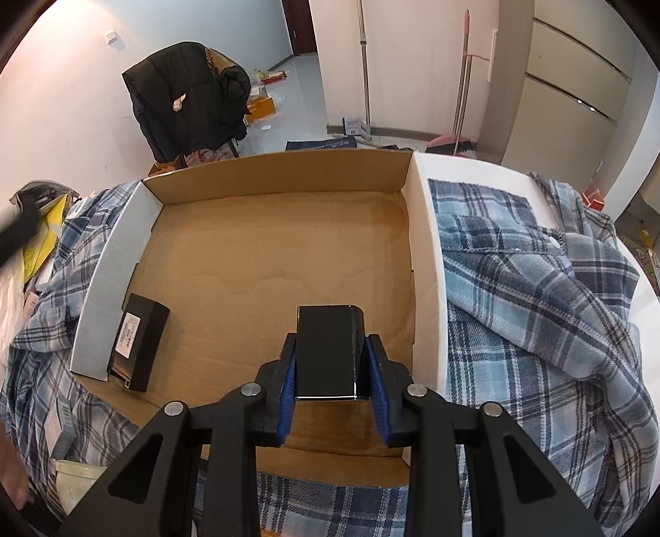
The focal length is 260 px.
(1) Depth check: is the cardboard tray near (425, 263) in front of the glossy black box near (330, 351) from the camera's point of view? True or false?
Solution: false
(2) The surface at (548, 224) is how far from the camera?
Solution: Maybe 16.3 cm.
(3) How far is the glossy black box near (330, 351) away from the small black box near (140, 343)?
Solution: I'd say 13.2 cm.
